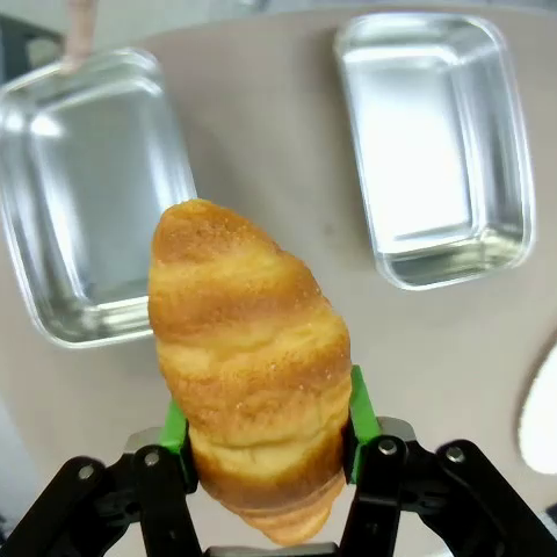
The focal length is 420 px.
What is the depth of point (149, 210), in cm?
31.0
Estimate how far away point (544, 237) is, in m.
0.316
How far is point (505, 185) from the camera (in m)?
0.271
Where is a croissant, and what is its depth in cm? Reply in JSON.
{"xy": [247, 361], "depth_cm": 11.2}
